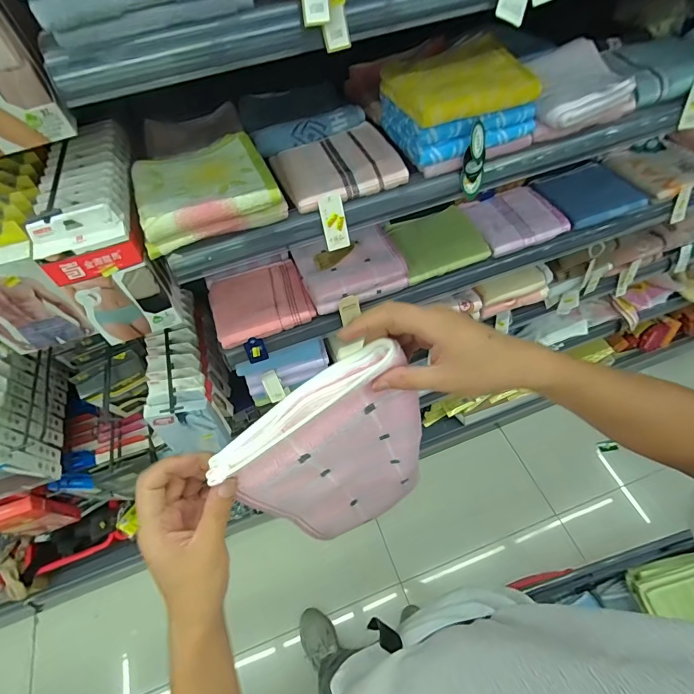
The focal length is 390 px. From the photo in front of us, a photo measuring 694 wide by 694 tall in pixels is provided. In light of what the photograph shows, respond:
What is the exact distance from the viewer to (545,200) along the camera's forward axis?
920 mm

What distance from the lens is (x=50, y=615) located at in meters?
1.473

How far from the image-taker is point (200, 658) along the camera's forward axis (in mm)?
297

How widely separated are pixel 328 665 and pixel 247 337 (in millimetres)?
741

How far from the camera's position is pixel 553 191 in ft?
3.040

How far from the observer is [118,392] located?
2.809 ft

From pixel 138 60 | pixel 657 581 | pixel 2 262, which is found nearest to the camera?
pixel 138 60

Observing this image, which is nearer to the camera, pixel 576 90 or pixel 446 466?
pixel 576 90

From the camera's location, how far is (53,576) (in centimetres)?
135.3

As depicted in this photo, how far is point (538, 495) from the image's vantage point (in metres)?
1.550

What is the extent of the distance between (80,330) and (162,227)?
0.274 meters

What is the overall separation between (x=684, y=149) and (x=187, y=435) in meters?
1.345

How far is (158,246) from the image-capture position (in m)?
0.529

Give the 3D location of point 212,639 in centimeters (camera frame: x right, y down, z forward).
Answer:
(-10.5, 22.8, 30.5)

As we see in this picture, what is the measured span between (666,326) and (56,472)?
211.3 centimetres

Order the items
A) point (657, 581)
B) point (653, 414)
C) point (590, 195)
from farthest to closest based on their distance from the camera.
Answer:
point (590, 195), point (657, 581), point (653, 414)

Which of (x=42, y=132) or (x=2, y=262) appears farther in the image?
(x=2, y=262)

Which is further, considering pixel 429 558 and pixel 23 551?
pixel 429 558

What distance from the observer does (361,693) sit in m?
0.395

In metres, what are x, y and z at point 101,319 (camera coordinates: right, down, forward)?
(-0.362, -0.040, 0.579)

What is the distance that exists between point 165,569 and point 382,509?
0.284 metres

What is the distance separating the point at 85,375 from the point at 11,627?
4.230ft

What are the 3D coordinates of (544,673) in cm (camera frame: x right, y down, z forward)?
(14.2, 23.5, 28.4)
